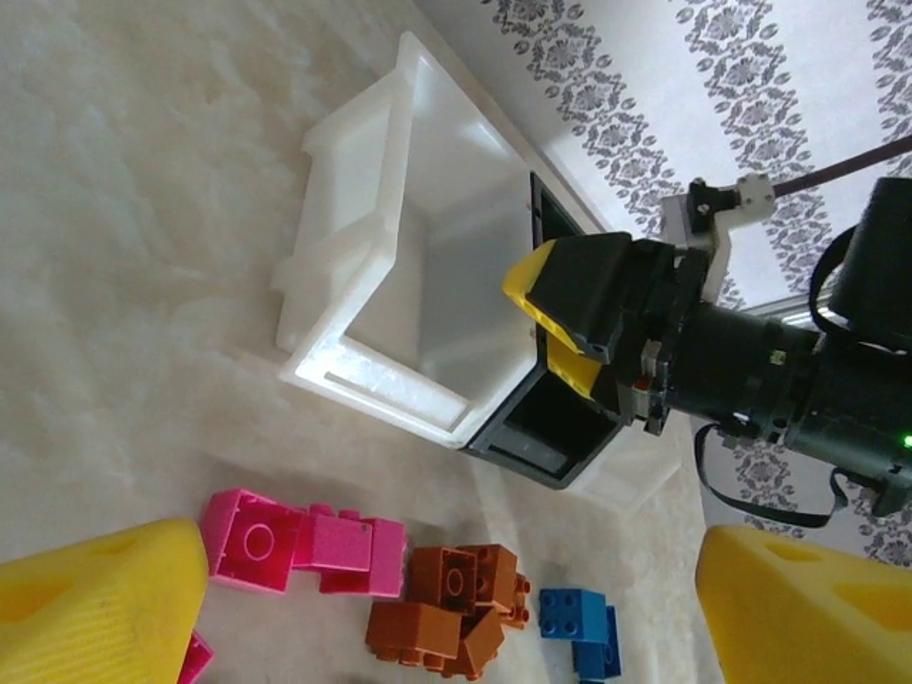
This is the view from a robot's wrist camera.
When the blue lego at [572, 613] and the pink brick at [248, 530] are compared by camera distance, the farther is the blue lego.
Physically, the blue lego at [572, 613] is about 1.9 inches in length.
